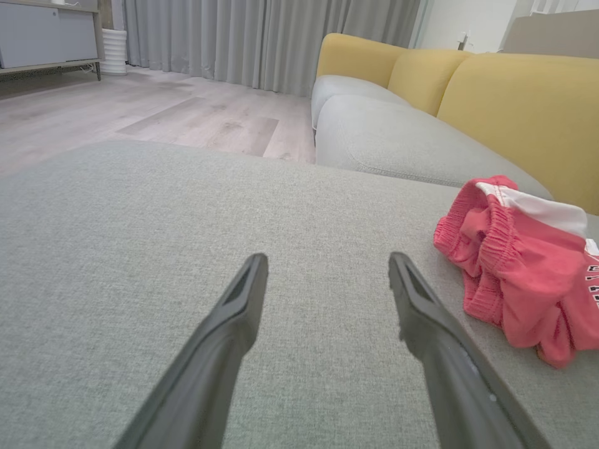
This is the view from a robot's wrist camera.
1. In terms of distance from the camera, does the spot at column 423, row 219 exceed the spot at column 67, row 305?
yes
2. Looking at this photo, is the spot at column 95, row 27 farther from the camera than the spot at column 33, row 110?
yes
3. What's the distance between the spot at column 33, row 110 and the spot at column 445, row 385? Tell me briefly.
Somewhere around 229.2 centimeters.
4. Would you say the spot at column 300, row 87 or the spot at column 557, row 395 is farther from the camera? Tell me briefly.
The spot at column 300, row 87, I'd say.
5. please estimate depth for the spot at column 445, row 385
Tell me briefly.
6.3 centimeters, roughly.
